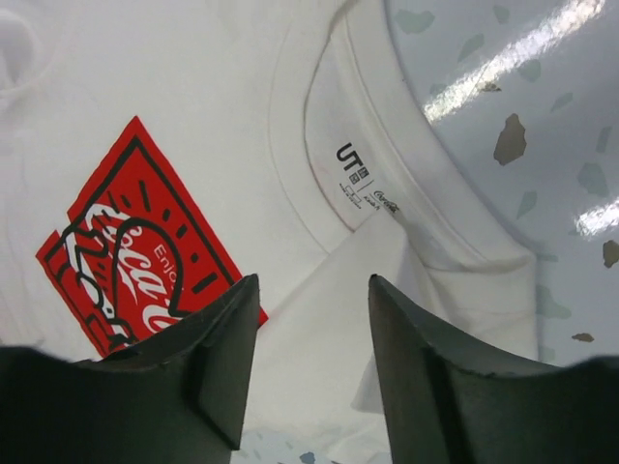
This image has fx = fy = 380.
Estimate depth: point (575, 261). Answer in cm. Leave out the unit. 18
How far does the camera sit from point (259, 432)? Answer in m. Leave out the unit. 0.33
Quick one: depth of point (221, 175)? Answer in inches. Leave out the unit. 10
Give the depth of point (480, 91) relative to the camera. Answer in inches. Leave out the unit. 7
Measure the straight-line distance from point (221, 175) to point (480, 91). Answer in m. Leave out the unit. 0.17
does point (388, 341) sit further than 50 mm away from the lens yes
